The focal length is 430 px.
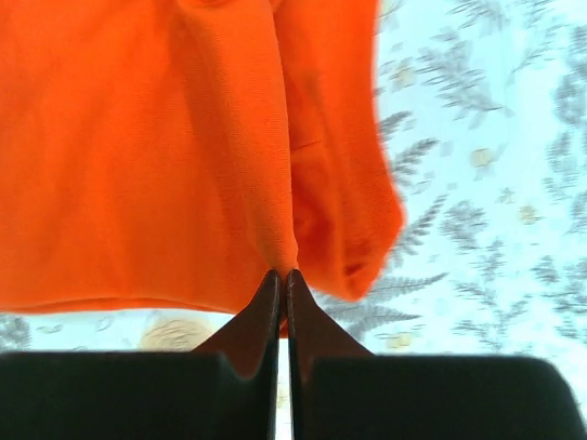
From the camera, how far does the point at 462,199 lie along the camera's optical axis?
0.22 metres

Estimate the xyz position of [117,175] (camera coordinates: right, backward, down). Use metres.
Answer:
(-0.082, -0.196, -0.021)

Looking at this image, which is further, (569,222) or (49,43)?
(569,222)

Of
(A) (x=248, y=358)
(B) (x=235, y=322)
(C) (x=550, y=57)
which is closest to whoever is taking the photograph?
(A) (x=248, y=358)

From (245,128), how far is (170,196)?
2.06 inches

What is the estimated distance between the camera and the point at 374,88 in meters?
0.20

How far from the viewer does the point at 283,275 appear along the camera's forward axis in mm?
153

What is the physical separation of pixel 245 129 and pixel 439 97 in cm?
9.9

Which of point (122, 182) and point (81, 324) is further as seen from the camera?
point (81, 324)

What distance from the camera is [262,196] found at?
169mm

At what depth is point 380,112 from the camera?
0.673 ft

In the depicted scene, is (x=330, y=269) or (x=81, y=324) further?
(x=81, y=324)

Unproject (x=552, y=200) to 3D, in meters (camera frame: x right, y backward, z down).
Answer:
(0.136, -0.223, -0.010)

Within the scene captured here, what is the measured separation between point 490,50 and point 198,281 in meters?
0.17

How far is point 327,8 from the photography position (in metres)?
0.18

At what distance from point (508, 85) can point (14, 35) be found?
0.22 metres

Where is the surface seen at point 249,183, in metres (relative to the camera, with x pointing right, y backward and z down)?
(-0.018, -0.171, -0.015)

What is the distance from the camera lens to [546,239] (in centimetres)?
22.8

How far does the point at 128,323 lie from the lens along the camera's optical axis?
0.23 meters

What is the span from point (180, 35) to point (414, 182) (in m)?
0.13

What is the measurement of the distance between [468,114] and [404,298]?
3.97 inches

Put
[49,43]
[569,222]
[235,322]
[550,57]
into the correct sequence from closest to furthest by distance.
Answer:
[235,322]
[49,43]
[550,57]
[569,222]

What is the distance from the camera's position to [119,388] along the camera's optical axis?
3.2 centimetres
